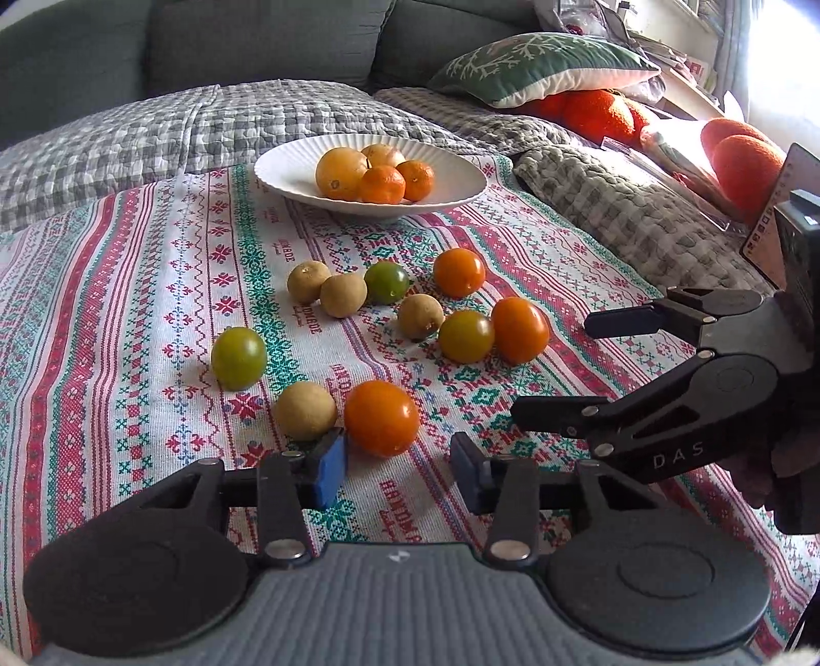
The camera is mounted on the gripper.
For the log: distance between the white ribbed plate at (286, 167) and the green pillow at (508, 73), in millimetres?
428
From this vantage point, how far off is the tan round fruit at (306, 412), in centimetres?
15.1
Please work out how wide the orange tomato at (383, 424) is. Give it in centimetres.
3.2
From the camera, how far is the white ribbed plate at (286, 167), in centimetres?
31.9
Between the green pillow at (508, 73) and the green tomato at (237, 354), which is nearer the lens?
green tomato
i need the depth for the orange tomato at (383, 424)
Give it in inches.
5.9
